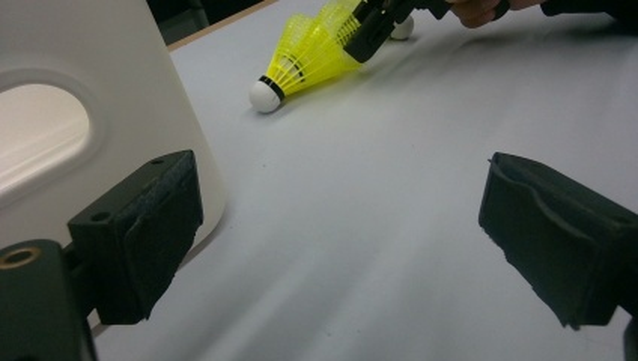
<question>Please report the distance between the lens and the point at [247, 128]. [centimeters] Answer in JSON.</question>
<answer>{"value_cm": 26.9}</answer>
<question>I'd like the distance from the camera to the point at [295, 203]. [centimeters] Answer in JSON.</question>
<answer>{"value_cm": 19.9}</answer>
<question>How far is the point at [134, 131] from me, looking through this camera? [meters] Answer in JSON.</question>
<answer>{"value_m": 0.133}</answer>
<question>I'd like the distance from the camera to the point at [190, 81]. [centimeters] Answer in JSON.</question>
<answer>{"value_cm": 35.6}</answer>
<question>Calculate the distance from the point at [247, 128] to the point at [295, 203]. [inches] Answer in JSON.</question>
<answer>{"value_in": 4.0}</answer>
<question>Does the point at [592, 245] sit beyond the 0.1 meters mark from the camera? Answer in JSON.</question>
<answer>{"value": false}</answer>
